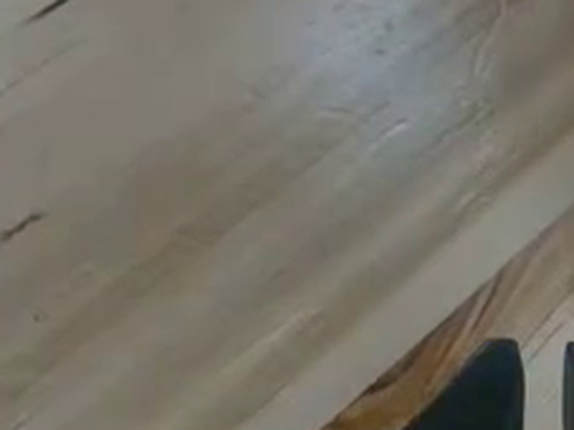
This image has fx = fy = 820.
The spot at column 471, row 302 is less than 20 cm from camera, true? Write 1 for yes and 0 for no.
1
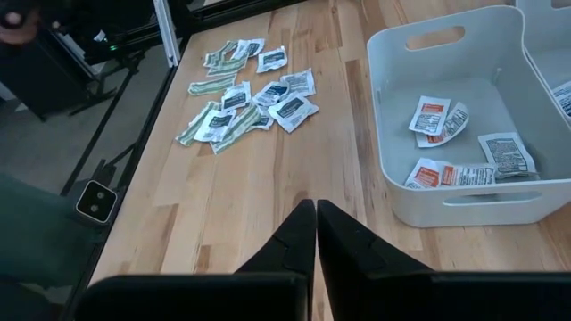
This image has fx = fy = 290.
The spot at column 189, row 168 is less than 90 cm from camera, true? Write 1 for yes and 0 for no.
1
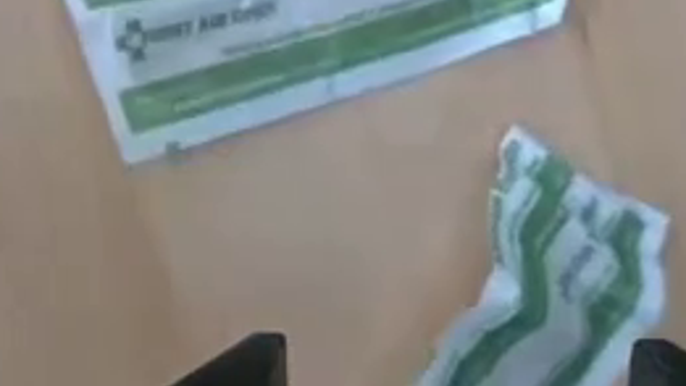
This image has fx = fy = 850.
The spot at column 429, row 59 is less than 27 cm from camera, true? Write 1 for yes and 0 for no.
1
